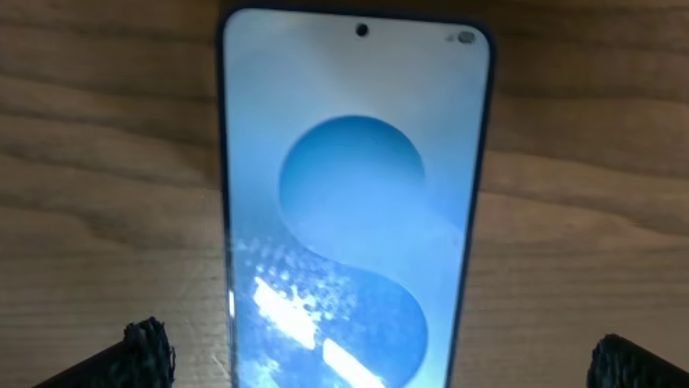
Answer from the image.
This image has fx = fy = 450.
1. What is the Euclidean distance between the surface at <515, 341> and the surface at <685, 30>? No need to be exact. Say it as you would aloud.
twelve centimetres
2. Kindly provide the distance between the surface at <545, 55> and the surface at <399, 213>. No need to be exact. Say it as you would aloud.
seven centimetres
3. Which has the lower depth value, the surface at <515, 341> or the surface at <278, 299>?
the surface at <278, 299>
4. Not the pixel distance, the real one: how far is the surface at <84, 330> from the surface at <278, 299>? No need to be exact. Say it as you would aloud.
seven centimetres
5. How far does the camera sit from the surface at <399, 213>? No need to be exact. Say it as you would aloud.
thirteen centimetres
